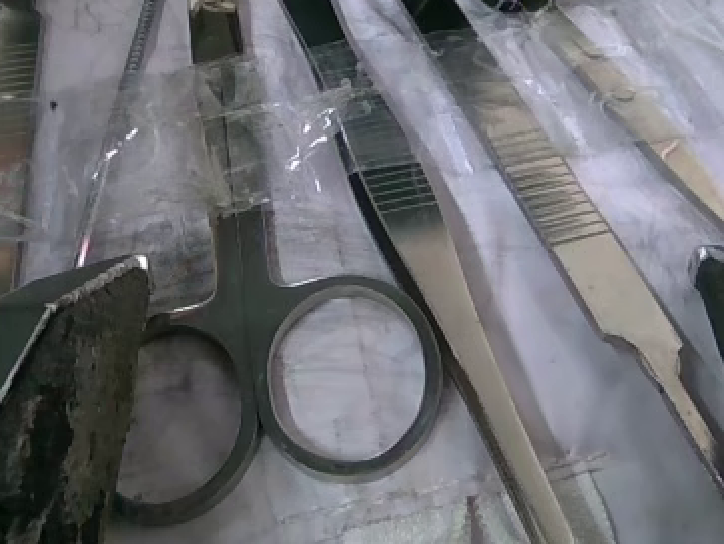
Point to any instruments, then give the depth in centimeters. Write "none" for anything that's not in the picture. x=370, y=213, 11.3 centimeters
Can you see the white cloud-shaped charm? no
